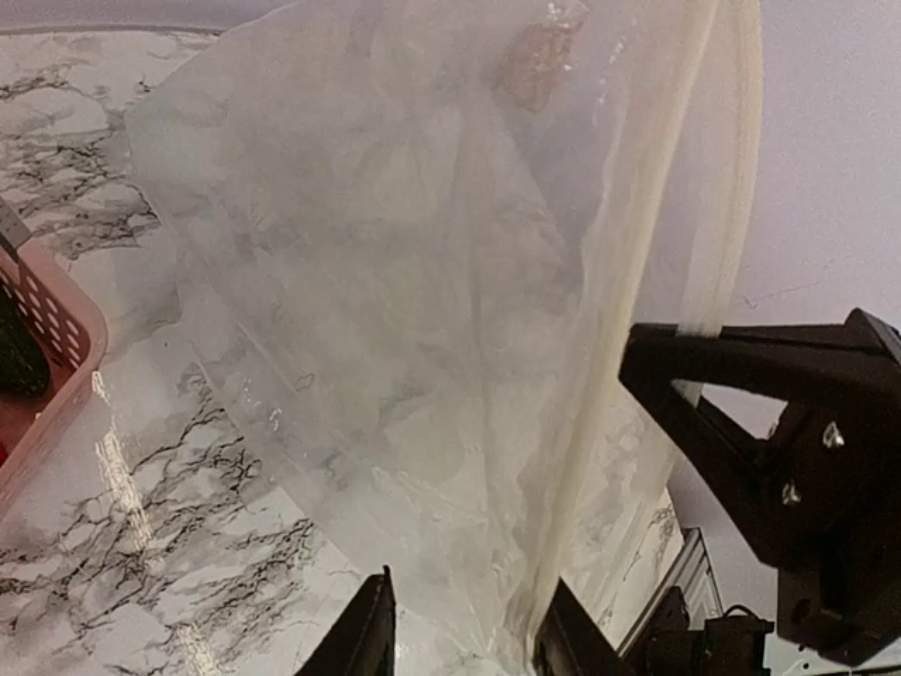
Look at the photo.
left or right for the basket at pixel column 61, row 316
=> left
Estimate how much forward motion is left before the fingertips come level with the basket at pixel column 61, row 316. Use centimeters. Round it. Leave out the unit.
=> 8
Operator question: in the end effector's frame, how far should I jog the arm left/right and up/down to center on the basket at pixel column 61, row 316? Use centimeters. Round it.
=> left: 17 / up: 3
